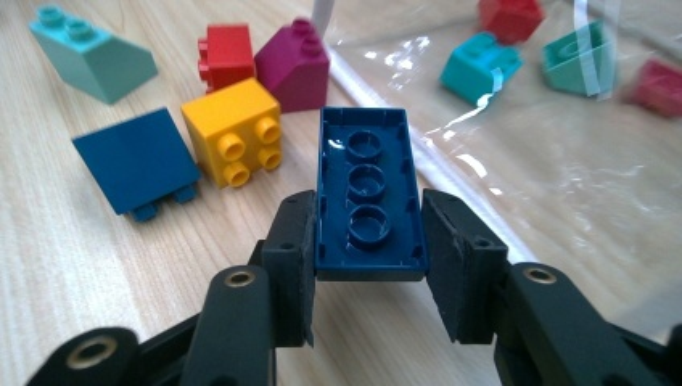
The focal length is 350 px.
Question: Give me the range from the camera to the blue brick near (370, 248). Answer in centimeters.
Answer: About 8.9 cm

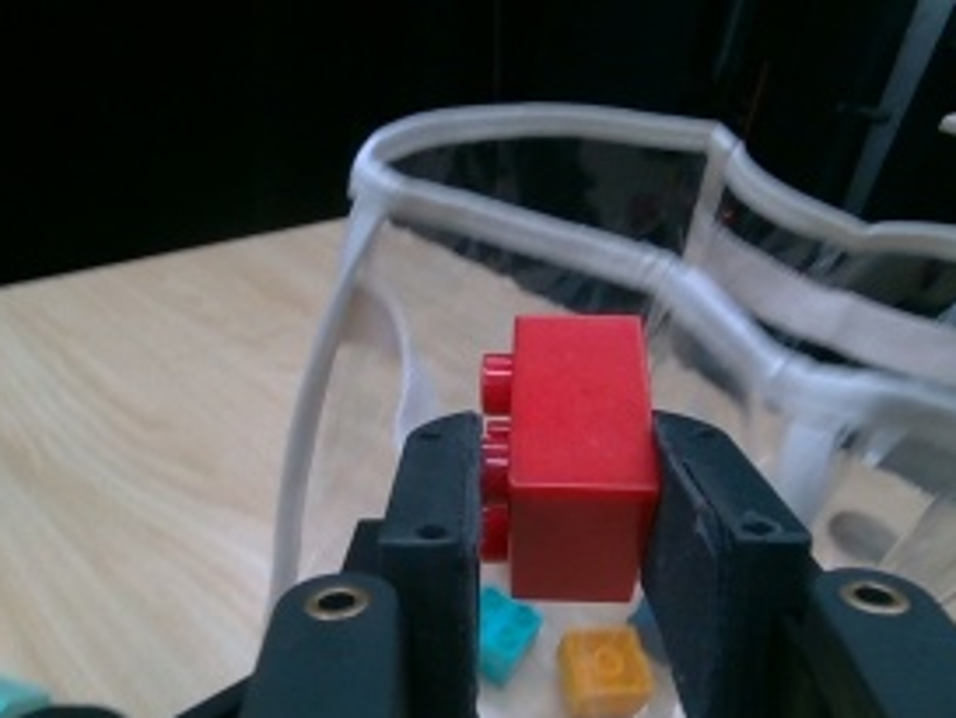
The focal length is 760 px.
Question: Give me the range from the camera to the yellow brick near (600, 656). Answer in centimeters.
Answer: About 31.8 cm

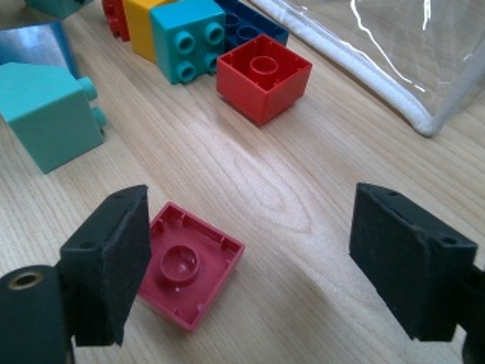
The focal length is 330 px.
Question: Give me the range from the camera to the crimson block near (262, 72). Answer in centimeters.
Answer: About 15.7 cm

